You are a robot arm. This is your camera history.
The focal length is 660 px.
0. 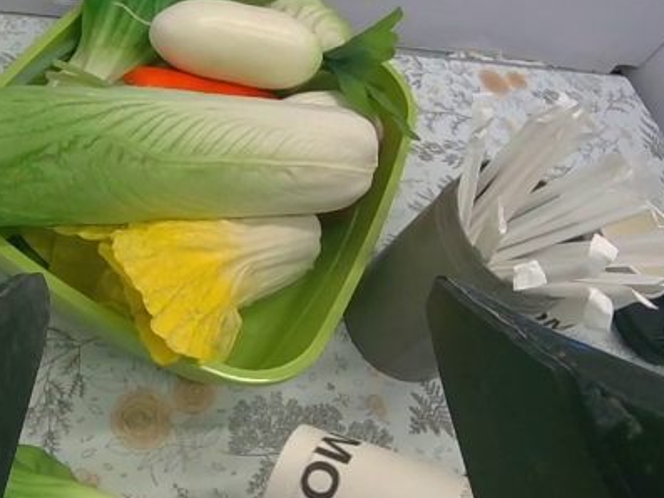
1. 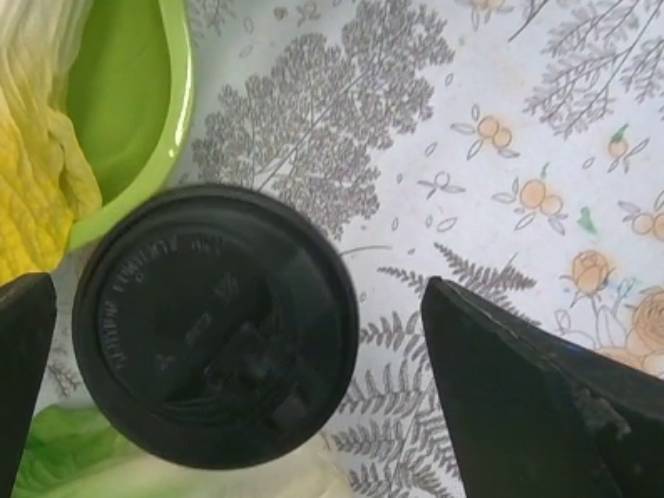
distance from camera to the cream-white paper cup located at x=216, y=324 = 7.7 inches
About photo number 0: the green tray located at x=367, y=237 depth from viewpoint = 18.9 inches
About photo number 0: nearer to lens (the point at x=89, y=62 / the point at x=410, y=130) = the point at x=89, y=62
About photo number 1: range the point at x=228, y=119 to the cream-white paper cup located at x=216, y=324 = 5.4 inches
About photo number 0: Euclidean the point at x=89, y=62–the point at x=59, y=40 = 1.5 inches
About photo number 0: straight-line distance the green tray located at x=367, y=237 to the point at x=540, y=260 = 4.6 inches
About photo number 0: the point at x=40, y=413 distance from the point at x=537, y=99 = 26.1 inches
